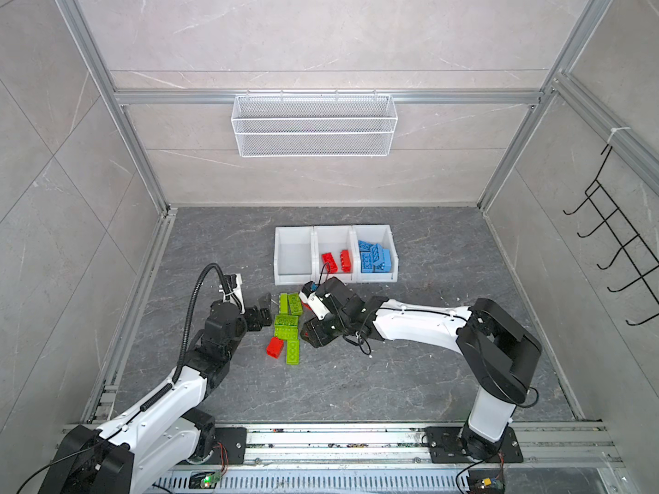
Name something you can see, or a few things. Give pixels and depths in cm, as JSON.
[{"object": "small red square brick", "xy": [275, 345], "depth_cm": 88.9}, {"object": "red brick", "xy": [331, 264], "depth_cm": 104.9}, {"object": "red brick under arch", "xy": [345, 256], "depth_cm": 105.4}, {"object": "green brick", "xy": [292, 347], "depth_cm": 89.2}, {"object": "green brick", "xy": [279, 320], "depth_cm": 92.7}, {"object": "green brick", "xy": [283, 298], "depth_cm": 95.6}]
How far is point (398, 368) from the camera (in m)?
0.865
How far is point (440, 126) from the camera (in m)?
1.028
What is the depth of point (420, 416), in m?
0.793
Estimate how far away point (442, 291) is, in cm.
101.1
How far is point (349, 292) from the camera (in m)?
0.716
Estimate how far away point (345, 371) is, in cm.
85.8
